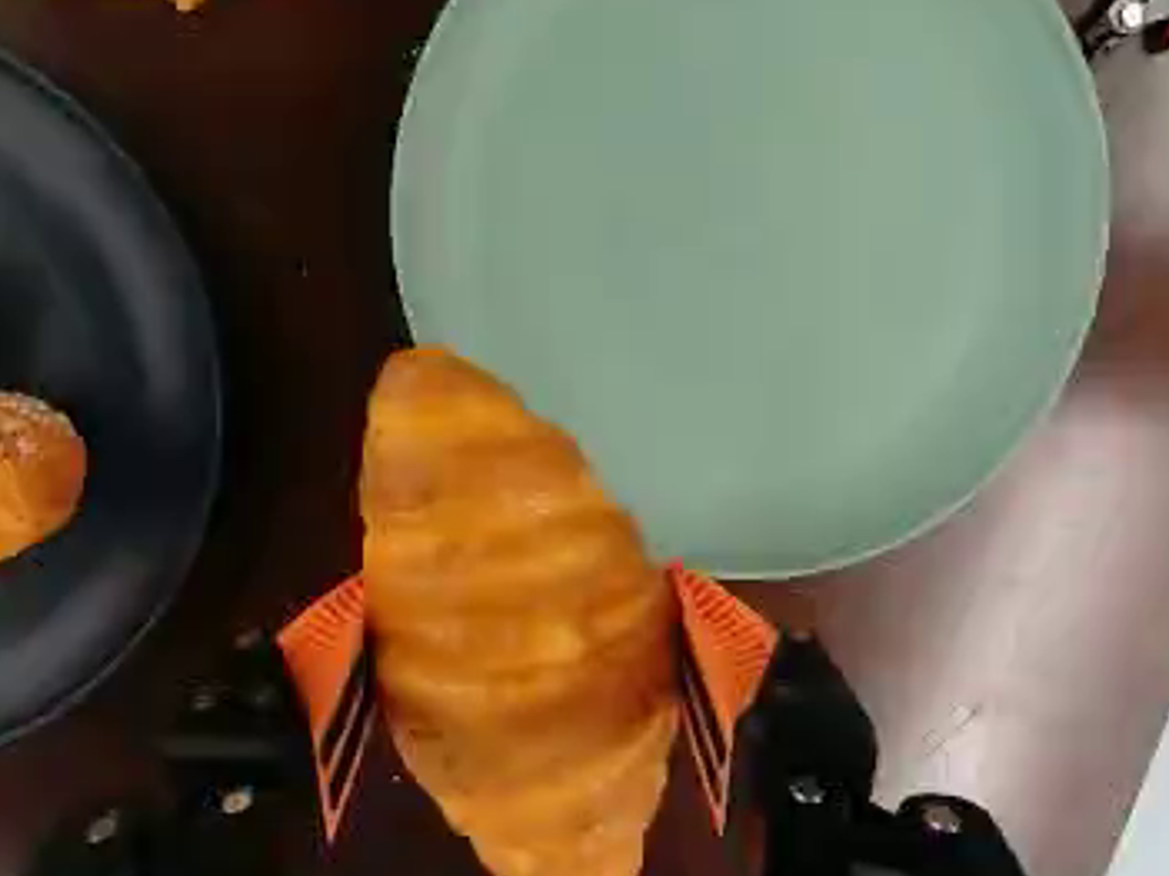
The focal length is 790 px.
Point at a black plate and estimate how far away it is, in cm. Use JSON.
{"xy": [24, 268], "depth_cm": 28.1}
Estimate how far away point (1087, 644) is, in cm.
32.6
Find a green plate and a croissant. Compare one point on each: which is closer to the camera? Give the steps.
Green plate: at (751, 178), depth ≈ 29.2 cm
Croissant: at (521, 611), depth ≈ 14.9 cm
Compare the depths: 14.9 < 29.2
Closer: croissant
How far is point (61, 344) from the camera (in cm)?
28.5
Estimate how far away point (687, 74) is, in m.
0.285
